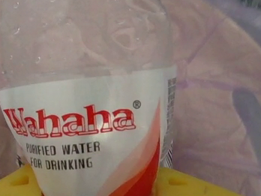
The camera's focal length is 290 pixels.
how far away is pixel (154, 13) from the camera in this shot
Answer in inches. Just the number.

3.5

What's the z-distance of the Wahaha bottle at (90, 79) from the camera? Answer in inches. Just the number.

2.7

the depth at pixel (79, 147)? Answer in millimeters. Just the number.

70

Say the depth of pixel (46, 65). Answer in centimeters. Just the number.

8.0

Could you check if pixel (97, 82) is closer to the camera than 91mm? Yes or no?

Yes.

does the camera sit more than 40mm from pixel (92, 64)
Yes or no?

Yes.

